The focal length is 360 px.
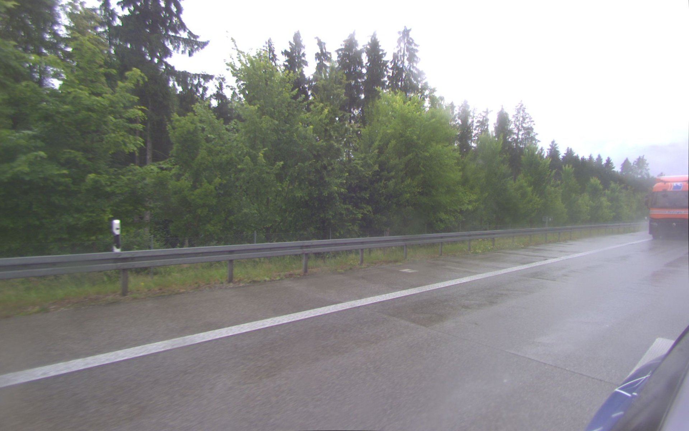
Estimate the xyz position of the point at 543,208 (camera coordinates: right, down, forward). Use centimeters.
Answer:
(1494, -21, 2616)

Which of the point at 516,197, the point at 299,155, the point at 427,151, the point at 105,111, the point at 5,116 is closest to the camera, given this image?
the point at 5,116

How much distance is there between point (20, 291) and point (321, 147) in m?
8.63

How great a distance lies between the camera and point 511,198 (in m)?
23.2

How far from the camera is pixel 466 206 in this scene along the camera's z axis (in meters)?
16.4

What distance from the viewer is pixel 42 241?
8.20 metres

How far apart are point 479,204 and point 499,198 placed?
3.87 m

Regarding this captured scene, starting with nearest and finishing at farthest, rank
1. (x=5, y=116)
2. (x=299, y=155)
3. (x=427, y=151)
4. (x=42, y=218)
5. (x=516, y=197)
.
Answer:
1. (x=5, y=116)
2. (x=42, y=218)
3. (x=299, y=155)
4. (x=427, y=151)
5. (x=516, y=197)

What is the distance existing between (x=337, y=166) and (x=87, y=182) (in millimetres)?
7411

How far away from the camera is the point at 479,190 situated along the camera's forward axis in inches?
777

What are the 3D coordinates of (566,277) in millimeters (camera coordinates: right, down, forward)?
(5065, 1425, 7969)

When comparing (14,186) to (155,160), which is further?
(155,160)

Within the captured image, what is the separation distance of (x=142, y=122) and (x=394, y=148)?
940cm

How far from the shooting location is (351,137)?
1318 centimetres

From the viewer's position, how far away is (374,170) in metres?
14.7

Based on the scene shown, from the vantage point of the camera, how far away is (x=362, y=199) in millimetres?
14082

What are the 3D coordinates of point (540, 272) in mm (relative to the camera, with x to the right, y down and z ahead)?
(4937, 1428, 8746)

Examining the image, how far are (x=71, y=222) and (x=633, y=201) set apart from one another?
59.6m

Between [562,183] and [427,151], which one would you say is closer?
[427,151]

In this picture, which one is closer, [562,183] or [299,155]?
[299,155]

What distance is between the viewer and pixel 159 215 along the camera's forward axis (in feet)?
32.3

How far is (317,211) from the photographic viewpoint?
1290 cm

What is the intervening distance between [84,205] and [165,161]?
2.41 metres
